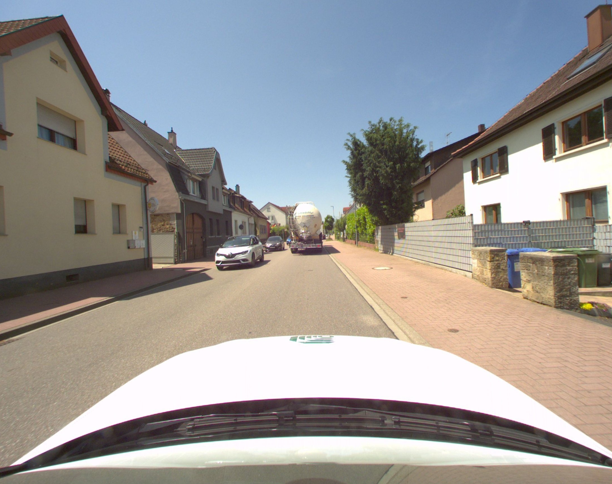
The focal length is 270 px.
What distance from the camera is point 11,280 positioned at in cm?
773

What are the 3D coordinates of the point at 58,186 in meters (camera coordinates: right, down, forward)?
(-8.37, -1.87, 9.22)

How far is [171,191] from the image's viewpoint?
18003 mm

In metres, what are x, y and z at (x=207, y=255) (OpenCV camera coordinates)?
(-8.11, 1.06, 22.55)

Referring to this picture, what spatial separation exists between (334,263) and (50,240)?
36.2 ft

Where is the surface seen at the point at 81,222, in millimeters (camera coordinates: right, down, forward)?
(-8630, -758, 10531)

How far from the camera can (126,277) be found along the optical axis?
11321mm

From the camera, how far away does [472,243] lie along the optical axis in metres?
7.78

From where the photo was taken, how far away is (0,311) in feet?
20.5

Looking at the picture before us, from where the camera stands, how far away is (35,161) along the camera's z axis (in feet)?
27.7

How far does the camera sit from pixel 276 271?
11301mm

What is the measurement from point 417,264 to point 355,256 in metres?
5.60

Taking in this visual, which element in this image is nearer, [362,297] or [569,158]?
[362,297]

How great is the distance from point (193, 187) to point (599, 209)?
22659mm

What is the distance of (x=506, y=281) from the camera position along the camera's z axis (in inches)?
274

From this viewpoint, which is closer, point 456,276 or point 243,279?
point 456,276

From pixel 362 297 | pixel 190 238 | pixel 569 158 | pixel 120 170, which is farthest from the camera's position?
pixel 190 238

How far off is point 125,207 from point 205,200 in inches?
390

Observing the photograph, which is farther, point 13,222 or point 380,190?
point 380,190

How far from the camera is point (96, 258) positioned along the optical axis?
10787 millimetres

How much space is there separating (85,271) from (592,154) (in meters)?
18.4

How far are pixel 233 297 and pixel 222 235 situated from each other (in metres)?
20.9

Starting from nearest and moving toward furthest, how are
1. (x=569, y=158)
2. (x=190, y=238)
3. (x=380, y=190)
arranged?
(x=569, y=158) → (x=380, y=190) → (x=190, y=238)
